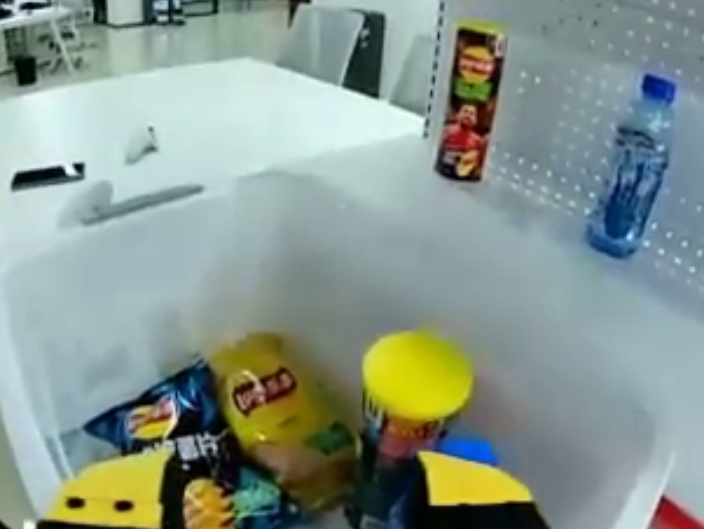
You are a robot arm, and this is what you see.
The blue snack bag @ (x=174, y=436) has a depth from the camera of 15.1 inches.
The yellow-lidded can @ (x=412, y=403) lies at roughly 11.1 inches from the camera.
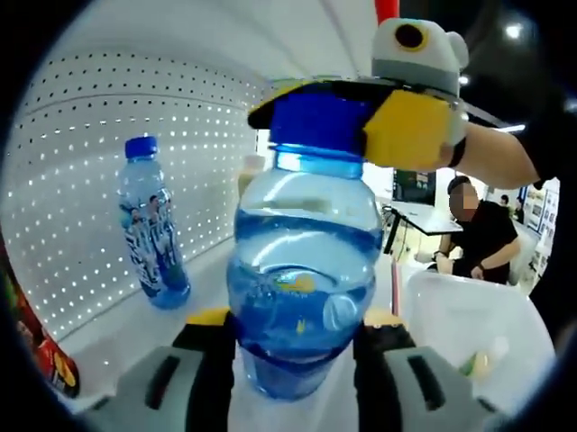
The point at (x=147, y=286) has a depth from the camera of 6.6 inches.
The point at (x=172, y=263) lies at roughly 7.2 inches from the camera.
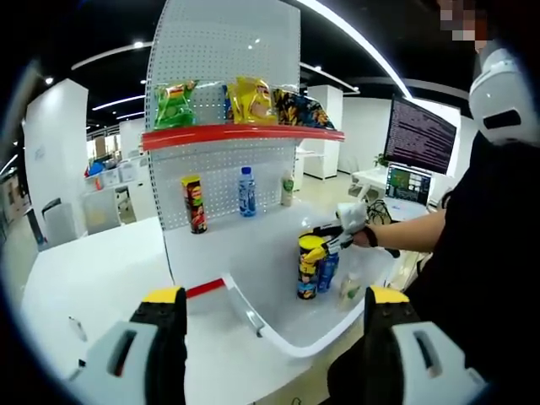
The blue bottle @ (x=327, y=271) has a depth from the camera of 20.6 inches.
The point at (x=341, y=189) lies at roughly 158.4 inches from the camera.
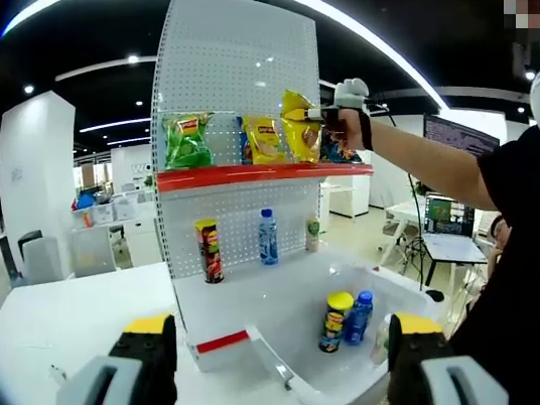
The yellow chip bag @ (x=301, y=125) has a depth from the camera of 18.5 inches.
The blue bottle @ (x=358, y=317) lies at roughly 19.2 inches from the camera.
